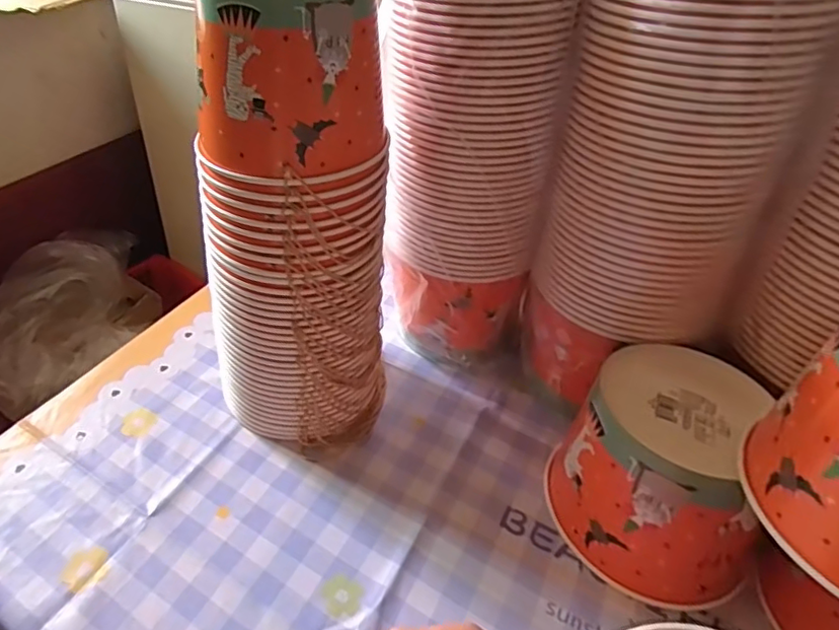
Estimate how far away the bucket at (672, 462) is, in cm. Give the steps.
Edges: (662, 343), (662, 608)
Physical span ~ 21.2 cm
Apparent span = 608 - 343 = 265 px
Focal length ~ 580 px
Depth = focal length * physical span / apparent span = 580 * 21.2 / 265 = 46.4 cm
